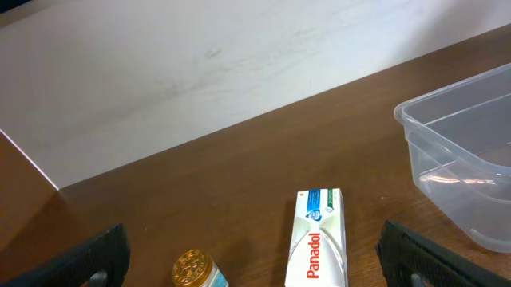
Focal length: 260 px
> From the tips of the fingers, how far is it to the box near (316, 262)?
16.6 cm
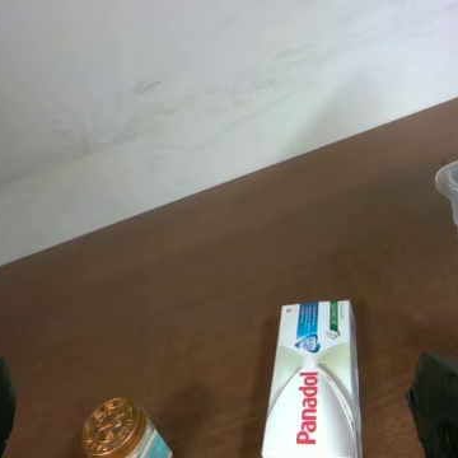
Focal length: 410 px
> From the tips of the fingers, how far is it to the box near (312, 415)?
16.7 cm
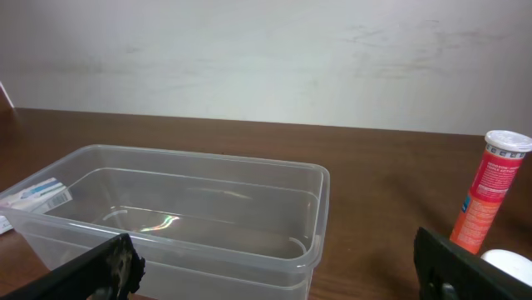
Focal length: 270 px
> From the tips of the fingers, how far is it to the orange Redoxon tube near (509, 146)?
25.3 cm
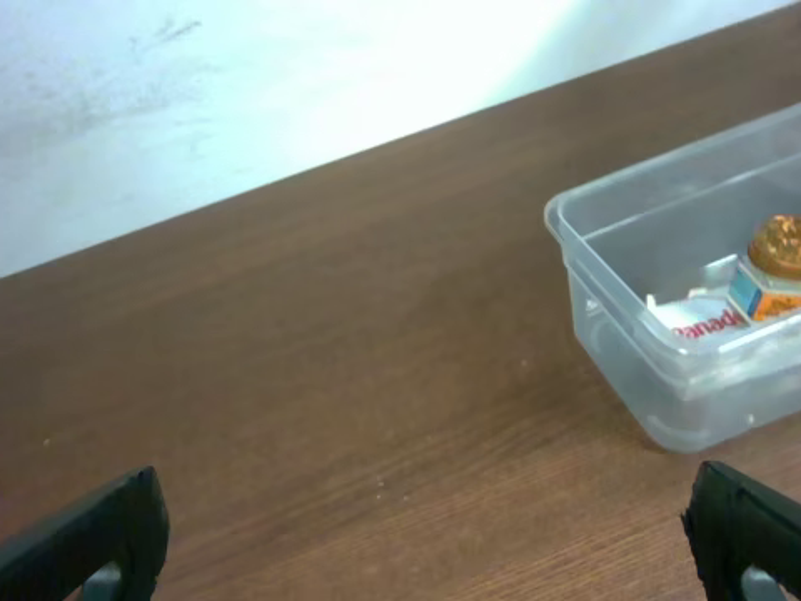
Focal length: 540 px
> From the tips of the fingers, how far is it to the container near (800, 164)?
36.3 cm
